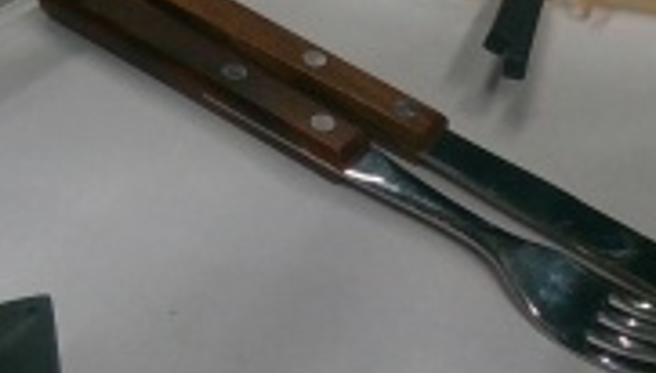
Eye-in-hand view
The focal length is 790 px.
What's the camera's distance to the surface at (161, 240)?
17.1 centimetres

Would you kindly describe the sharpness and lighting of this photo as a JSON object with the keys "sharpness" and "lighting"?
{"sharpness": "slightly blurry", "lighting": "dim"}

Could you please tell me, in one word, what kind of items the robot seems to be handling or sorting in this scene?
Cutlery

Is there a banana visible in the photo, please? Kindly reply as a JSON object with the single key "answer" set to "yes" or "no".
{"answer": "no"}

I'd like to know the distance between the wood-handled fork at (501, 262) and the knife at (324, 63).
7.0 centimetres

